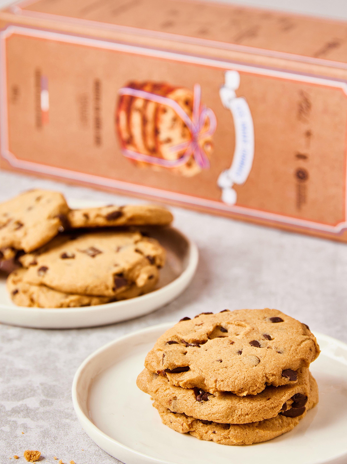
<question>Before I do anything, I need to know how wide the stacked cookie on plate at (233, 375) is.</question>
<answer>Around 2.5 in</answer>
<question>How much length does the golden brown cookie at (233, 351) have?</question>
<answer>Around 2.5 in</answer>
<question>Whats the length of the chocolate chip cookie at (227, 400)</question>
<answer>Around 2.4 in</answer>
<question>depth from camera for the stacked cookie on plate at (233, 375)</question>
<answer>Around 12.7 in</answer>
